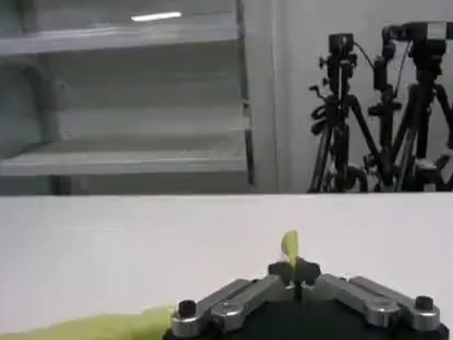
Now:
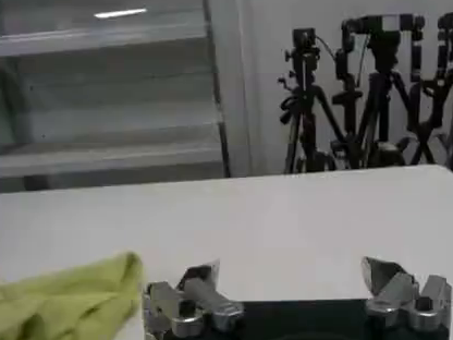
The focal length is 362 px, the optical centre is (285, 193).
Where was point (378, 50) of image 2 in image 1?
[420, 60]
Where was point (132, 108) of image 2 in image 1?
[158, 111]
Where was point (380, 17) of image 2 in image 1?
[425, 24]
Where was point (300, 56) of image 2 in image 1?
[336, 62]
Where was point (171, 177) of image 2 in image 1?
[194, 183]
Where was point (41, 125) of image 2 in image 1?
[68, 124]
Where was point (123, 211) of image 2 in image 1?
[134, 227]
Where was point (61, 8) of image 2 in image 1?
[95, 7]
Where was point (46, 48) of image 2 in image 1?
[74, 46]
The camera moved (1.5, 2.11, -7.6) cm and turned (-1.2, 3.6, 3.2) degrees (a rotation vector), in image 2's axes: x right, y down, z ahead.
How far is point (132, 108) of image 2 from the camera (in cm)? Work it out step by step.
Match in image 1: (158, 111)
Lens distortion: small
Corrected for the turn = (158, 111) rotated by (1.2, -3.6, -3.2) degrees = (126, 109)
Disparity in x = 126 - 132 = -6 px, too small to triangulate
Estimated depth: about 146.0 cm
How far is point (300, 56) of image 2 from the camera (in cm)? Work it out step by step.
Match in image 1: (336, 62)
Lens distortion: small
Corrected for the turn = (336, 62) rotated by (1.2, -3.6, -3.2) degrees = (306, 52)
Disparity in x = 306 - 300 = 6 px, too small to triangulate
Estimated depth: about 104.0 cm
